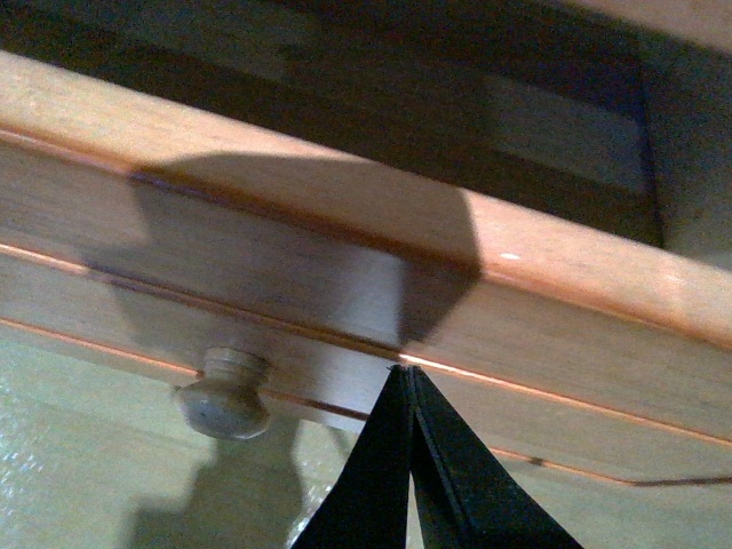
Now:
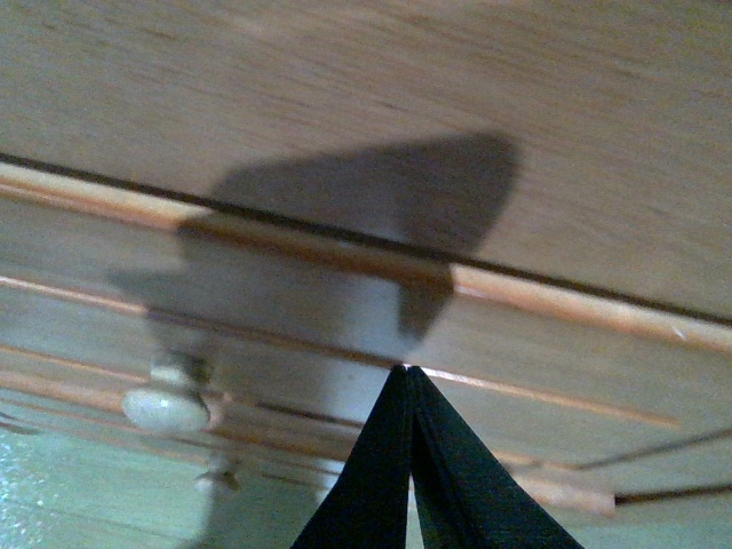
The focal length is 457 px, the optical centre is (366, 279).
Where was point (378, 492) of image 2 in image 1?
on the gripper
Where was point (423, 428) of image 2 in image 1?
on the gripper
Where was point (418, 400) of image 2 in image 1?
on the gripper
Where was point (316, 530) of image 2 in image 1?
on the gripper
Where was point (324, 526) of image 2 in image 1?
on the gripper
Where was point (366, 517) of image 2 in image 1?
on the gripper
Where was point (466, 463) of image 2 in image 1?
on the gripper
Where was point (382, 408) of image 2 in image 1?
on the gripper
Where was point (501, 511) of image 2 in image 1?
on the gripper
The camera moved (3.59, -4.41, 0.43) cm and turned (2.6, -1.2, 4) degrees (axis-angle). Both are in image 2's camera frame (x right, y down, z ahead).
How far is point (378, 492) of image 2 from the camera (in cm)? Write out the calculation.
Same point in image 1: it moves with the camera, so can't triangulate
Depth ≈ 6.4 cm
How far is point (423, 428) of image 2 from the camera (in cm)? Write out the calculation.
Same point in image 1: it moves with the camera, so can't triangulate
Depth ≈ 8.0 cm
